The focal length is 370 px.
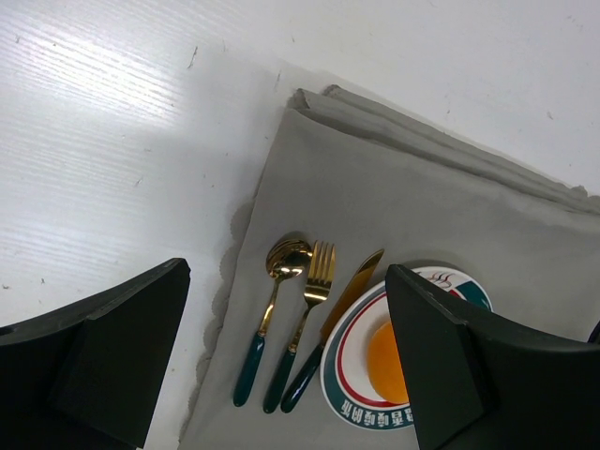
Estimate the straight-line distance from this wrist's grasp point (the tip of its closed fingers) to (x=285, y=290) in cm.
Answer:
19.3

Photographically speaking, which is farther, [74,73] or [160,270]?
[74,73]

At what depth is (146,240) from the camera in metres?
0.298

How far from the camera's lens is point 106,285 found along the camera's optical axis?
11.85 inches

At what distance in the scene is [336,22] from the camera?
0.282 metres

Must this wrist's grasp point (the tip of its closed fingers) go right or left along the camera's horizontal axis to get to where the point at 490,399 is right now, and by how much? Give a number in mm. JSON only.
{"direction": "right", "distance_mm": 44}

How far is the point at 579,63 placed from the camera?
0.351 metres

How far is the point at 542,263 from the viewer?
1.344 ft

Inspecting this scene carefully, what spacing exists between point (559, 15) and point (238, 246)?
35.4 centimetres

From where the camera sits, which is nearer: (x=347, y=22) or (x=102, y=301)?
(x=102, y=301)

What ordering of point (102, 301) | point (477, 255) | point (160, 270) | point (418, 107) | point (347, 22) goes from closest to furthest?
1. point (102, 301)
2. point (160, 270)
3. point (347, 22)
4. point (418, 107)
5. point (477, 255)

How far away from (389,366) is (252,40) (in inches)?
11.94

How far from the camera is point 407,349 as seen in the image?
0.404 feet

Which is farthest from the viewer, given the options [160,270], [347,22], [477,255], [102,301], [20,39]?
[477,255]

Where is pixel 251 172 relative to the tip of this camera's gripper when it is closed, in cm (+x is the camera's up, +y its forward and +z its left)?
(6.2, 15.3, 3.3)

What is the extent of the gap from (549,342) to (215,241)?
0.270 metres

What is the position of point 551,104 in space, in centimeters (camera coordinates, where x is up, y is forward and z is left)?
(12.2, 35.8, -24.7)

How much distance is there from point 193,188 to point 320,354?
0.203m

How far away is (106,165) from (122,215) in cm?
4.0

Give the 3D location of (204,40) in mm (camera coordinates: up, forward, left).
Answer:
(135, 263, 69)

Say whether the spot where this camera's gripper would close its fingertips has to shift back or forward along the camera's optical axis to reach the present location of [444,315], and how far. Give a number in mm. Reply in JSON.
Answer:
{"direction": "back", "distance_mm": 57}

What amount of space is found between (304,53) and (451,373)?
26.0 cm

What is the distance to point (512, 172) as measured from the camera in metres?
0.355

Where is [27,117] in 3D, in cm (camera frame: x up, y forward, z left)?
(7.6, 25.0, 18.7)

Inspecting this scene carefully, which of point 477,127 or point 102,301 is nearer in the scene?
point 102,301

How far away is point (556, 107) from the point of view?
36.0 centimetres

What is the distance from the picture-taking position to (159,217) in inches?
11.60
